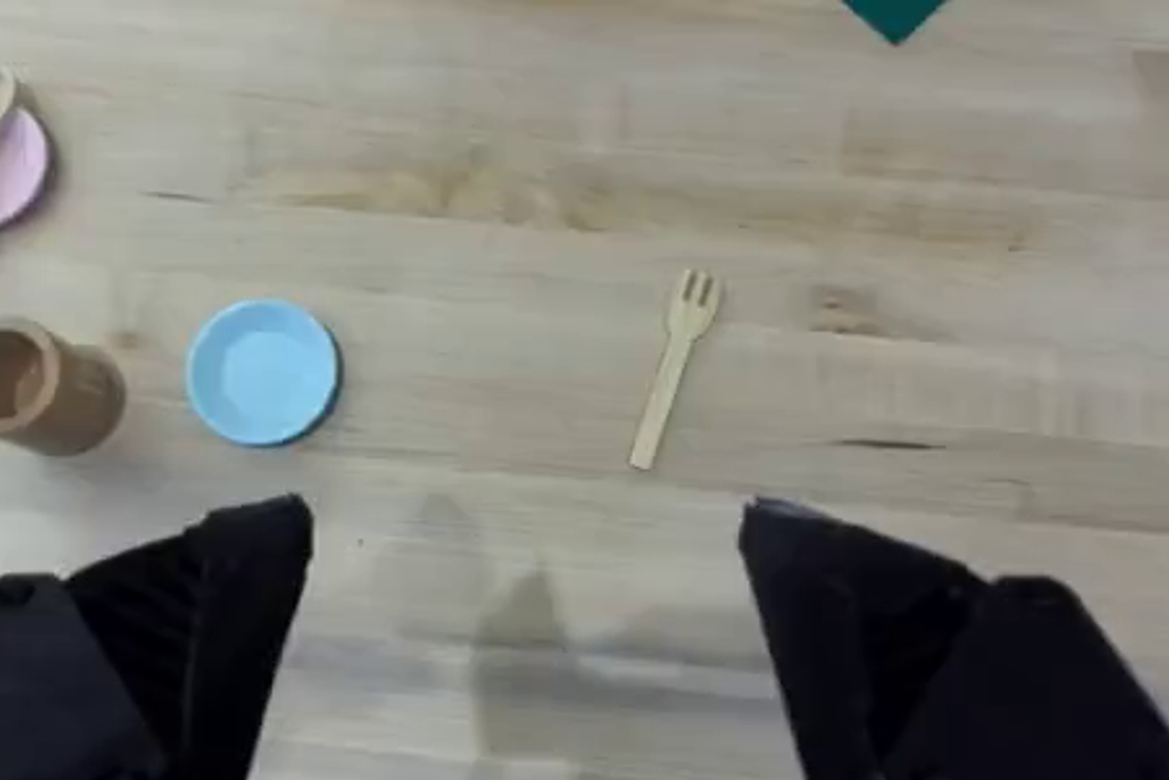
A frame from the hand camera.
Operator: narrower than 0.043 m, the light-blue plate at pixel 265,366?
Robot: No.
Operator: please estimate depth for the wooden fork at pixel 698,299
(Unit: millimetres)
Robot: 503 mm.
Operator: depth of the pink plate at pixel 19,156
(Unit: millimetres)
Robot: 522 mm.
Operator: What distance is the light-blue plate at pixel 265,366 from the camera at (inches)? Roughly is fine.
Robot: 20 in.
